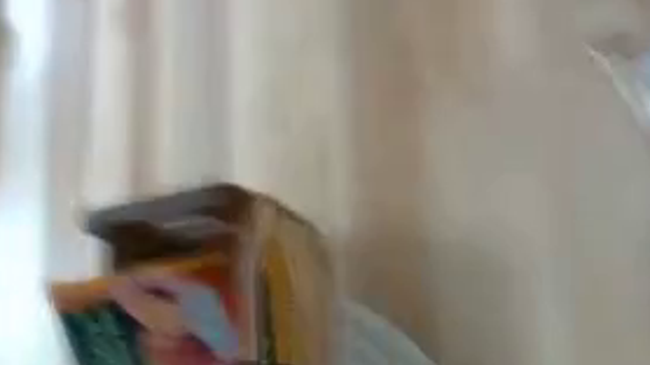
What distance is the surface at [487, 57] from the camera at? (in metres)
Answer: Roughly 0.314 metres from the viewpoint.
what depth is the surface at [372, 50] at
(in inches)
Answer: Estimated at 13.2 inches.
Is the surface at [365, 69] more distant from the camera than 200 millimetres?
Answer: Yes.
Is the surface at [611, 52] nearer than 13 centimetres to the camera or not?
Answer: No.
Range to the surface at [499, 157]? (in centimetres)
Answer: 30.0 centimetres from the camera.
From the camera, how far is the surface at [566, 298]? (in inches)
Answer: The depth is 10.9 inches.
